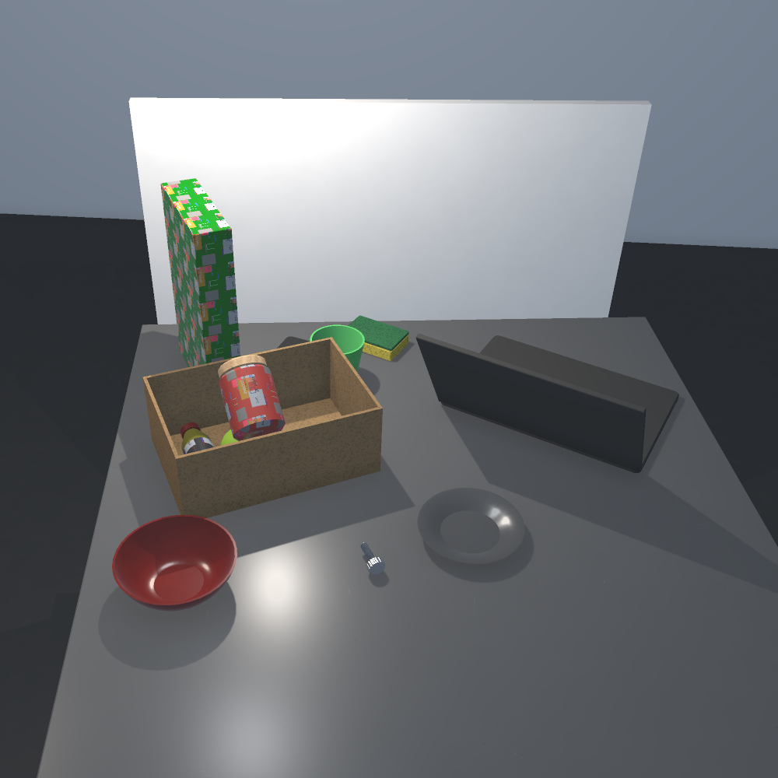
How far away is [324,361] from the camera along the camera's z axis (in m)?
1.50

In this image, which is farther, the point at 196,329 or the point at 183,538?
the point at 196,329

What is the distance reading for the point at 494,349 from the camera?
5.478ft

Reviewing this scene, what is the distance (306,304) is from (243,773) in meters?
1.13

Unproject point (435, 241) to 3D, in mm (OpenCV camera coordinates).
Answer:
(95, -301, 1910)

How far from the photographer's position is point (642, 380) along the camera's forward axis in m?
1.63

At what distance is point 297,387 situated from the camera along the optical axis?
1510mm

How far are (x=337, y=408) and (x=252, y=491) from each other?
255 mm

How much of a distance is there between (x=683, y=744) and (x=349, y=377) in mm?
687

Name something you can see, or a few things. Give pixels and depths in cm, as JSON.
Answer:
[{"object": "box", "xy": [201, 274], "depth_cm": 137.0}, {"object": "bowl", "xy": [174, 562], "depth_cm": 124.4}]

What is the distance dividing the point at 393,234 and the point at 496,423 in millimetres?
554

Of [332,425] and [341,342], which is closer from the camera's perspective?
[332,425]

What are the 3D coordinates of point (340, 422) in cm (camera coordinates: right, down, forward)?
(-6.9, 4.7, 132.3)

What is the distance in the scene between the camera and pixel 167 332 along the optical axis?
169.8 centimetres

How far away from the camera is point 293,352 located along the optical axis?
146.7cm

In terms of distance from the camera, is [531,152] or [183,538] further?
[531,152]

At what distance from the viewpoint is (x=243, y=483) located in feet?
4.30

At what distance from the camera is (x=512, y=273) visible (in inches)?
77.56
